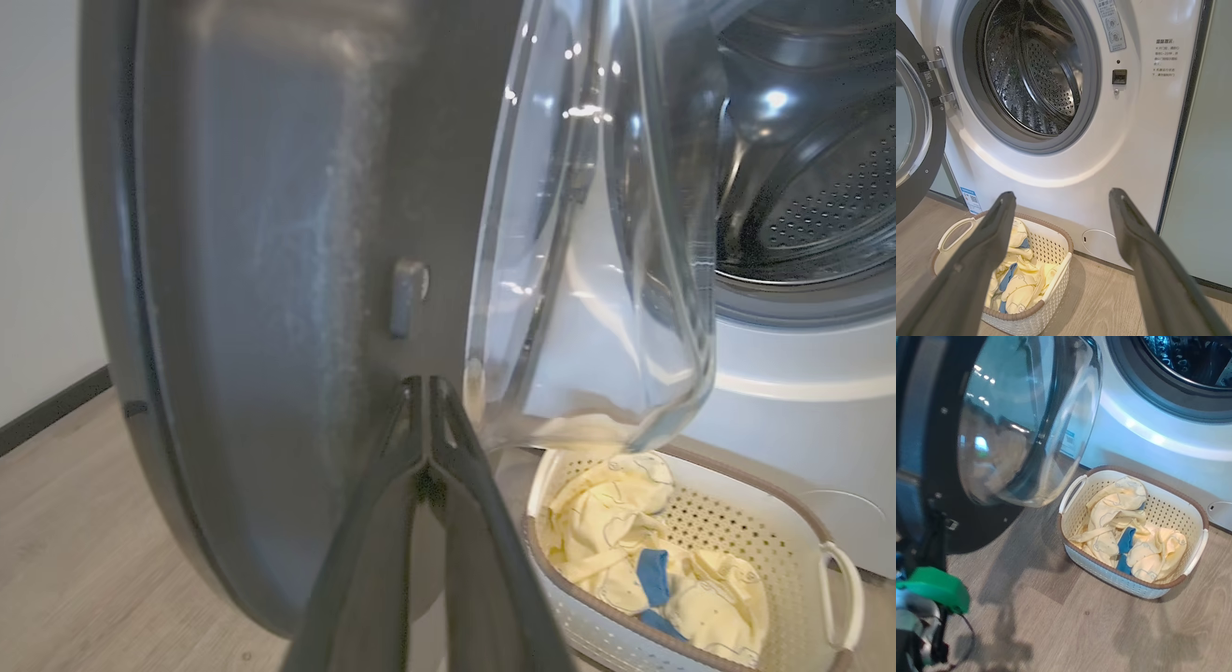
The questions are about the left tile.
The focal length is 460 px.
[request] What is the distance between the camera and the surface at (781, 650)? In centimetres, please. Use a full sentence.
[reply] The surface at (781, 650) lies at roughly 43.2 cm from the camera.
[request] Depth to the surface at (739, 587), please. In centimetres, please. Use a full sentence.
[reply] The surface at (739, 587) has a depth from the camera of 51.3 cm.
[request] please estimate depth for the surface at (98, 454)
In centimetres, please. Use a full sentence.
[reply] The estimated depth of the surface at (98, 454) from the camera is 72.3 cm.
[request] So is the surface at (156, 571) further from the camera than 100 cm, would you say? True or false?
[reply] False
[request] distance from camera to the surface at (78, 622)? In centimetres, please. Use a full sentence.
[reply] In camera coordinates, the surface at (78, 622) has a depth of 51.5 cm.
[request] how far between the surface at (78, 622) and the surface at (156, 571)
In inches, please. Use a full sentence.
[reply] A straight line from the surface at (78, 622) to the surface at (156, 571) would be 3.7 in long.
